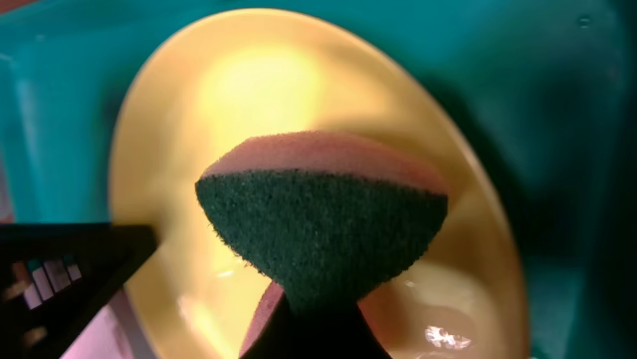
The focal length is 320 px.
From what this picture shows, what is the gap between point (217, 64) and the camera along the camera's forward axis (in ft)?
0.432

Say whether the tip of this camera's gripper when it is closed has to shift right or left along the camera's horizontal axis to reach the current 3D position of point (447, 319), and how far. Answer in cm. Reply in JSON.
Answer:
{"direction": "right", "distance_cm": 4.3}

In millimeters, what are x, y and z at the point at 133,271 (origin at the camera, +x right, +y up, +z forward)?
(-95, -49, 167)

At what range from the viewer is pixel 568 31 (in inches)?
2.96

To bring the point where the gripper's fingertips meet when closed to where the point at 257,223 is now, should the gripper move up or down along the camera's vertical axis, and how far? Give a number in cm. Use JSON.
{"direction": "up", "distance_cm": 2.5}

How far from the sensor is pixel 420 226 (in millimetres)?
69

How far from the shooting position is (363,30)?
101mm

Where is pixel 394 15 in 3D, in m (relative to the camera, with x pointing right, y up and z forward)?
(0.023, 0.048, 0.095)

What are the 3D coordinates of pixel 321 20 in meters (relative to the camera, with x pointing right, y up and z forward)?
(0.002, 0.053, 0.109)

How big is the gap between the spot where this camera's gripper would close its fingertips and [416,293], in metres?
0.036

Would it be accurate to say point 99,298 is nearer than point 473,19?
No

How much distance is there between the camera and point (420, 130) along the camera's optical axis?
95mm

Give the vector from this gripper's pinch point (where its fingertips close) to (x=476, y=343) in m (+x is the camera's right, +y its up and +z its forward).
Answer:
(0.050, -0.016, 0.004)

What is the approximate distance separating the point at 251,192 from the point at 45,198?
29.2 centimetres

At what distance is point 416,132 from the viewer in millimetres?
95

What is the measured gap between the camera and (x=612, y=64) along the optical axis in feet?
0.237

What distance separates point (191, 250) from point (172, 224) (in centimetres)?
1.8

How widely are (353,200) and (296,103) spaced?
61 millimetres

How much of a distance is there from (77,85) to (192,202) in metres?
0.128

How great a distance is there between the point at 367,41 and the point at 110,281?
15.8 cm

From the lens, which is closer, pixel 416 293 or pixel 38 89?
pixel 416 293

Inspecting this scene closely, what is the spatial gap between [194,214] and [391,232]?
120 millimetres

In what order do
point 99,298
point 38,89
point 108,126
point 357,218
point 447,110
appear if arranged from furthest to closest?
point 38,89
point 108,126
point 99,298
point 447,110
point 357,218

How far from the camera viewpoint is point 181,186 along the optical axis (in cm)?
16.2

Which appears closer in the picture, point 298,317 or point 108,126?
point 298,317

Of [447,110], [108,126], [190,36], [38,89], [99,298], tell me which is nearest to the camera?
[447,110]

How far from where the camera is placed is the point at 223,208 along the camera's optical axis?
0.240 feet
